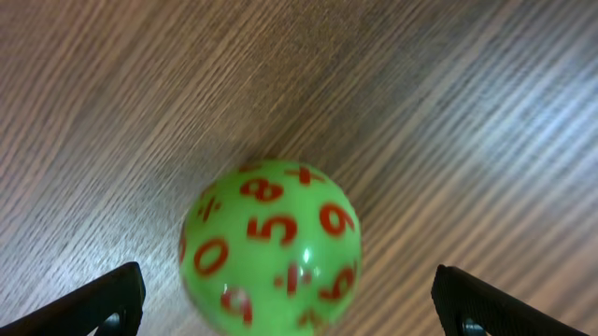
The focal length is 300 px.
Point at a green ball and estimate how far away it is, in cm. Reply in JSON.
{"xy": [271, 244], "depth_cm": 8.2}
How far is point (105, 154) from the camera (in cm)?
14.1
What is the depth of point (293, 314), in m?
0.08
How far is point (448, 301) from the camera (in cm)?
8.7
